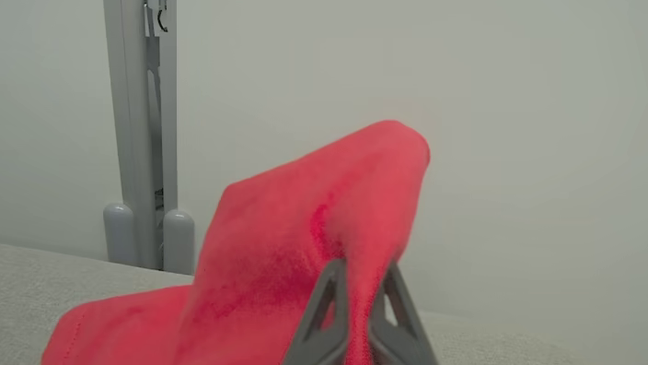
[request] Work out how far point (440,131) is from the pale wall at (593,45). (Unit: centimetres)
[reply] 16.1 centimetres
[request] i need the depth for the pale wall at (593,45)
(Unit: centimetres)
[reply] 42.6 centimetres
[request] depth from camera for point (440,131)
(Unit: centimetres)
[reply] 46.6 centimetres
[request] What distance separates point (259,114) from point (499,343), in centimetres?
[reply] 30.4 centimetres
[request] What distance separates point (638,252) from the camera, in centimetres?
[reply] 53.8 centimetres
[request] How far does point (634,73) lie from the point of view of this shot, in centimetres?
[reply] 44.1 centimetres
